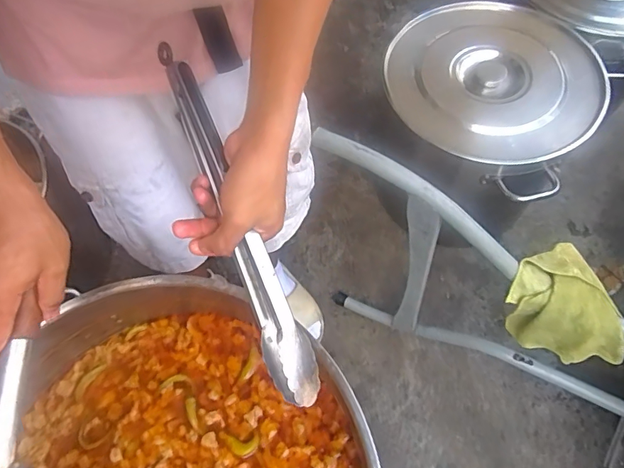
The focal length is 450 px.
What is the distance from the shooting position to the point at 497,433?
3.514 feet

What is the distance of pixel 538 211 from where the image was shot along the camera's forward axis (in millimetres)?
1268

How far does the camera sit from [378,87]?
1462mm

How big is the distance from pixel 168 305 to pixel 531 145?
28.54 inches

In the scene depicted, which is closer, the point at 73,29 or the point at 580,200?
the point at 73,29

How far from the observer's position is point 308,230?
129.2 centimetres

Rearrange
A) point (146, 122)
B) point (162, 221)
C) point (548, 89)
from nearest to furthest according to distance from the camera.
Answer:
point (146, 122) → point (162, 221) → point (548, 89)

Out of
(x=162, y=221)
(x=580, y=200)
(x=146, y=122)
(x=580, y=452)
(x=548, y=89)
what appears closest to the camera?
(x=146, y=122)

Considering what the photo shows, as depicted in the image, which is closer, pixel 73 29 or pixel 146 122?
pixel 73 29

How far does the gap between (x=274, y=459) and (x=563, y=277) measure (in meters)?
0.472

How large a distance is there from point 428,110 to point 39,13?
69.3 cm

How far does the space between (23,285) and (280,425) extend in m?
0.356

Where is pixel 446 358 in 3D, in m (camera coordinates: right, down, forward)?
(0.332, 0.303, 1.139)

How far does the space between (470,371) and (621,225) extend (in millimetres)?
609

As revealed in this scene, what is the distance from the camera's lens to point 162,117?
59.3 cm

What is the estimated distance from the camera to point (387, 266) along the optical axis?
1202 millimetres

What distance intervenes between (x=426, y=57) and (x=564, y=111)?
29.8cm

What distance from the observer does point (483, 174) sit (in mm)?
898

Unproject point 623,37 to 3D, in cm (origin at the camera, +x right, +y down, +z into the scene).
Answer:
(71.8, -45.4, 99.5)

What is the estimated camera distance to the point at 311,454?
1.934 ft

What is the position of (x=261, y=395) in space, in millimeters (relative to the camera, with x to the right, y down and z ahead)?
(-68, 213, 622)

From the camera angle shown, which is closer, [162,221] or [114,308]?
[114,308]

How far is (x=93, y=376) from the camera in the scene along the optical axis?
65.1cm
